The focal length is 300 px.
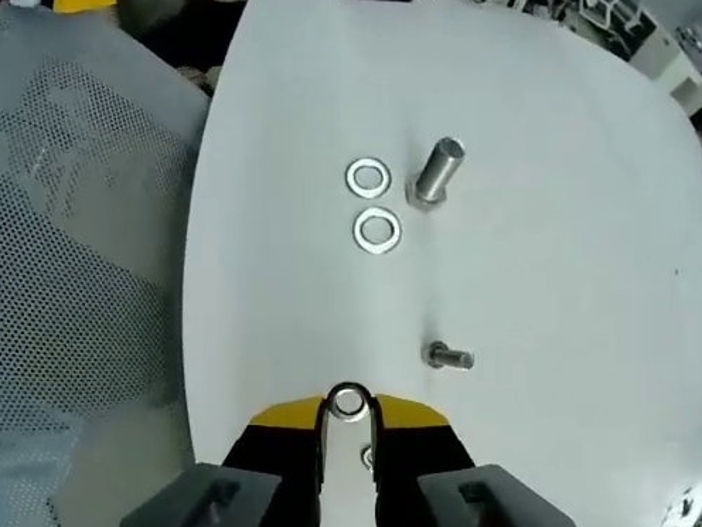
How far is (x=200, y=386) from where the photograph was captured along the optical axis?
195mm

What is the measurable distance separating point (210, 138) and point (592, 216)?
15.83 inches

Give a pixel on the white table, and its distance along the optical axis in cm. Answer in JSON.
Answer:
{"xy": [569, 252], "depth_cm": 23.3}

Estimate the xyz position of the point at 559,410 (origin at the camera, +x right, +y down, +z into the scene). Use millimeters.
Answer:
(193, 132, 200)

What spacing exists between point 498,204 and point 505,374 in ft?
0.47

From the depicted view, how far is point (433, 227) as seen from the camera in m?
0.23

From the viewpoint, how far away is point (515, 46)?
305 millimetres

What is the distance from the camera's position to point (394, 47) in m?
0.28

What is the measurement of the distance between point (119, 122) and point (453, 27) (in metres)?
0.42

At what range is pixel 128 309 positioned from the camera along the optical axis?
191mm

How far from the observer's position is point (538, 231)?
0.773ft

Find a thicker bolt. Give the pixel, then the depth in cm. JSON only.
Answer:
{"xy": [435, 170], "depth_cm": 18.3}

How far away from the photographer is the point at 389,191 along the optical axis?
0.24 meters

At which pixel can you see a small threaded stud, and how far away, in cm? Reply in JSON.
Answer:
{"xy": [447, 356], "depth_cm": 16.7}

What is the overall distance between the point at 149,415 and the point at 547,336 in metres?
0.35

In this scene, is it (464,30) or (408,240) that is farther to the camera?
(464,30)

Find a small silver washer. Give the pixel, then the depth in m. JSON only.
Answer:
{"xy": [348, 400], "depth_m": 0.132}

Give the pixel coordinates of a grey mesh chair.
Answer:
(17, 281)

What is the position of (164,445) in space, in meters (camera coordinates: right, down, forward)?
(-0.166, 0.165, 0.194)

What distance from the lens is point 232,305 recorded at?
0.692ft

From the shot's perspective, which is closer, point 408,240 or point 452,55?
point 408,240

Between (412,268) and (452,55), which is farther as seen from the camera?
(452,55)
